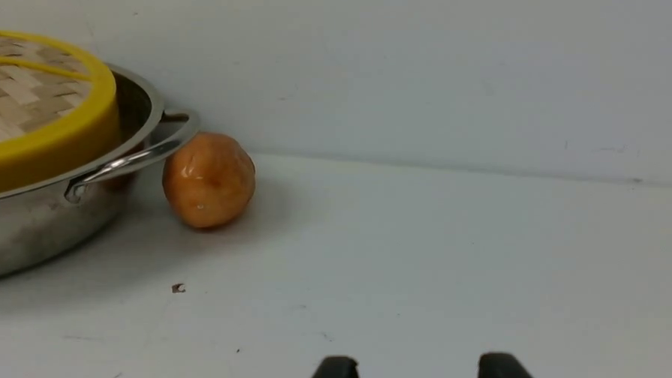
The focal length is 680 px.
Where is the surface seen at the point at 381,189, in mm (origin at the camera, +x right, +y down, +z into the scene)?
(37, 0, 550)

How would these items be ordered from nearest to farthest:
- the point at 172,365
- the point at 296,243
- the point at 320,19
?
the point at 172,365 < the point at 296,243 < the point at 320,19

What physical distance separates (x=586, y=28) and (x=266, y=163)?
278 millimetres

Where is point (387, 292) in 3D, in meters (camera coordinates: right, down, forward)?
(0.032, 0.065, 0.420)

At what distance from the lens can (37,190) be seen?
38.4cm

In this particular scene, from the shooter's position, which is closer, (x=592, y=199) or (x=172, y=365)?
(x=172, y=365)

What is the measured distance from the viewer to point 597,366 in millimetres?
358

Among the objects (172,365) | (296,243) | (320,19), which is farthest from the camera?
(320,19)

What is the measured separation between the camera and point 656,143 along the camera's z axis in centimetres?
54.2

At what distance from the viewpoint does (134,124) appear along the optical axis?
0.501 m

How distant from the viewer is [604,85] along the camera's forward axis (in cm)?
52.7

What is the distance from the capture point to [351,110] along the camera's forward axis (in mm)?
575

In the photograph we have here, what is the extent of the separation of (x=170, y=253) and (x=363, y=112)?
20.6 centimetres

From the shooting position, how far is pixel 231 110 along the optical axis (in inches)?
23.45

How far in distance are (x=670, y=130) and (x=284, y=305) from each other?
1.142 ft

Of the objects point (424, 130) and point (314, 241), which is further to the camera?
point (424, 130)

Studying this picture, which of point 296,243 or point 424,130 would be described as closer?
point 296,243

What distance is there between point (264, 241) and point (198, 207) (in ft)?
0.162

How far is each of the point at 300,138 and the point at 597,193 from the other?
0.255 meters

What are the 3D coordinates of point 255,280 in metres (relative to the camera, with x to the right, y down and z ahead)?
(-0.050, 0.057, 0.430)

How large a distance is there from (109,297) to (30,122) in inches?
4.30

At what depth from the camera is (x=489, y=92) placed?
21.50 inches

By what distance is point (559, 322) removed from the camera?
0.393 metres
